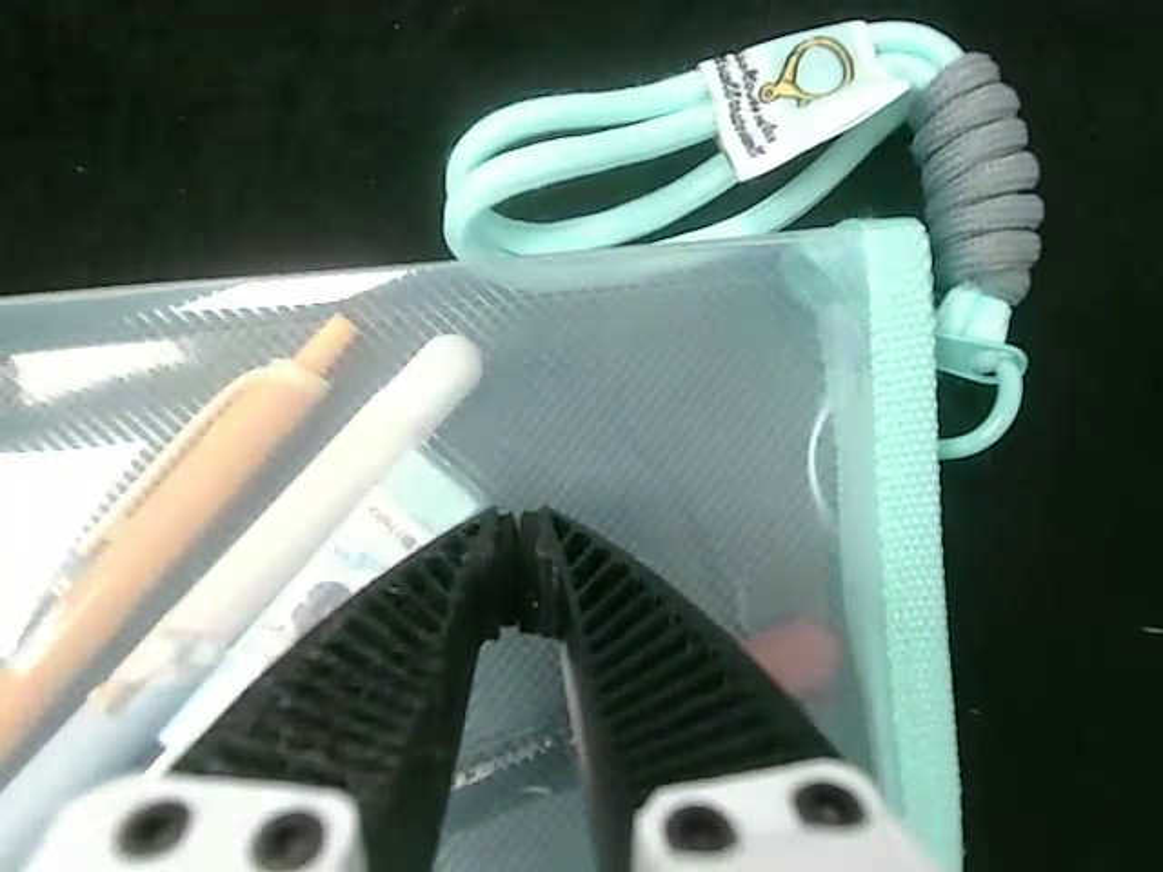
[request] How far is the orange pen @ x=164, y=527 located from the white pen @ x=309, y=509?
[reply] 0.024 m.
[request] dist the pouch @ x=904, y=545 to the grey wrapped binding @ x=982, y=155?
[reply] 0.064 m.
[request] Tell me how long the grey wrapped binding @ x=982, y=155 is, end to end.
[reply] 0.040 m.
